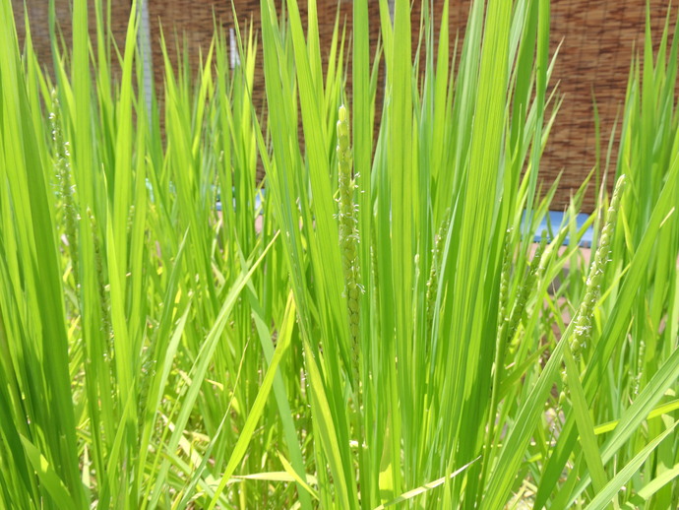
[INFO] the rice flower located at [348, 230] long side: 17 centimetres
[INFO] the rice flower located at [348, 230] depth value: 58 centimetres
